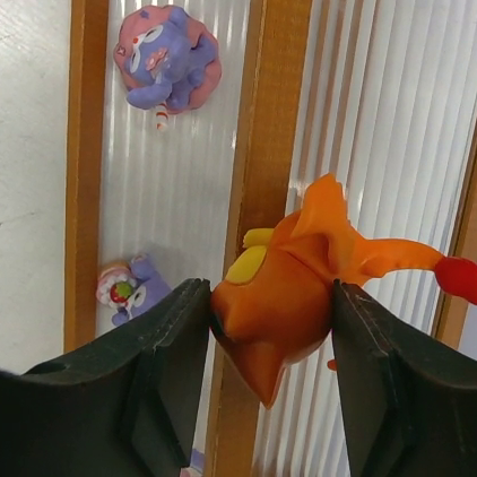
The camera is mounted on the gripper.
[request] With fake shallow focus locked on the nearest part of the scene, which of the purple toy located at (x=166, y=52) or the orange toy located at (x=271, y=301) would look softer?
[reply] The purple toy.
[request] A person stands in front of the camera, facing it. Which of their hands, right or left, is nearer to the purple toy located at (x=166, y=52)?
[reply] Right.
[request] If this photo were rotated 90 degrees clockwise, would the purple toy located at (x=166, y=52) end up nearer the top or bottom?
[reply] Top.
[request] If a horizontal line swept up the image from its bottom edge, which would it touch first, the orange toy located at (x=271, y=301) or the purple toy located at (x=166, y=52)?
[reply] The orange toy.
